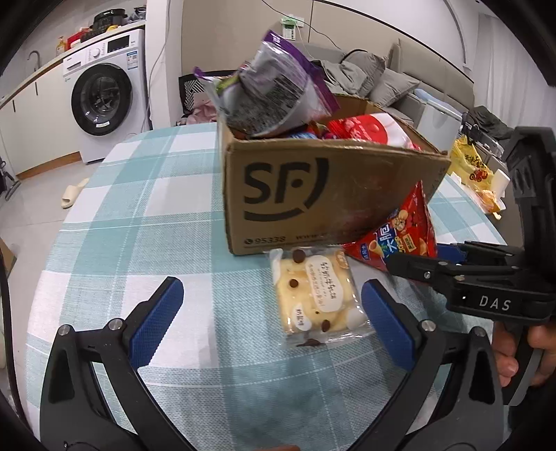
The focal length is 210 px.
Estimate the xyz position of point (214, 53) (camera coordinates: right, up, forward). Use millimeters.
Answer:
(-481, 1380, 1355)

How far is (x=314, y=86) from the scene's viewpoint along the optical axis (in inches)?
4.51

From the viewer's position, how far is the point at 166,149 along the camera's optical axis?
12.58 inches

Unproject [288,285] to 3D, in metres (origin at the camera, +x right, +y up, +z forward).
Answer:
(0.011, -0.048, 0.145)

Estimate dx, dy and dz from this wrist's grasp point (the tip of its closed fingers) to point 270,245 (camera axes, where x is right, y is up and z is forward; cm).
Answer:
(-0.1, 1.3, 4.0)

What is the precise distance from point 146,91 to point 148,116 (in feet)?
0.59

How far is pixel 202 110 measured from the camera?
1.57 metres

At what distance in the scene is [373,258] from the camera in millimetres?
166

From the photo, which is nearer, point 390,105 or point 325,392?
point 325,392

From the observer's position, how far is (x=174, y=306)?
9.4 cm

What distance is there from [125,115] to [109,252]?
1.30 metres

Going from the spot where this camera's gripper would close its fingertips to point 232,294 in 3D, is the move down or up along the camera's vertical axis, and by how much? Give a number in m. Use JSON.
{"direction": "down", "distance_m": 0.024}

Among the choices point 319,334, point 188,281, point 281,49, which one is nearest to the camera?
point 281,49

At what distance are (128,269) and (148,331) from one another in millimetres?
119

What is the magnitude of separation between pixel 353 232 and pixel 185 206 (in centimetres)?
17.5

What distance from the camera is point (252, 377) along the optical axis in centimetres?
11.0

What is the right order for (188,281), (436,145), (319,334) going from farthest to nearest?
(436,145) → (188,281) → (319,334)

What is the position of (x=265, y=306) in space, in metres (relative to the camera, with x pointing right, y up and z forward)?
(-0.005, -0.067, 0.150)

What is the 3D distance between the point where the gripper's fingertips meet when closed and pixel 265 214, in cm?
4.0

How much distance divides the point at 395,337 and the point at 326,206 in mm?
102

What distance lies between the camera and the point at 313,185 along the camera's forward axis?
13.4cm

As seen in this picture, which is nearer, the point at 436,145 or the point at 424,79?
the point at 436,145

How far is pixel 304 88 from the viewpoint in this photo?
0.11 metres

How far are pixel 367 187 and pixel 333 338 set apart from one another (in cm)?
11.2

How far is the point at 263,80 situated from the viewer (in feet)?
0.33

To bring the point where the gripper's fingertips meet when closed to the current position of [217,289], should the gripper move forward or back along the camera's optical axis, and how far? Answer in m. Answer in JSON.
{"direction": "forward", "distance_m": 0.026}

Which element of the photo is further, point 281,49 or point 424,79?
point 424,79
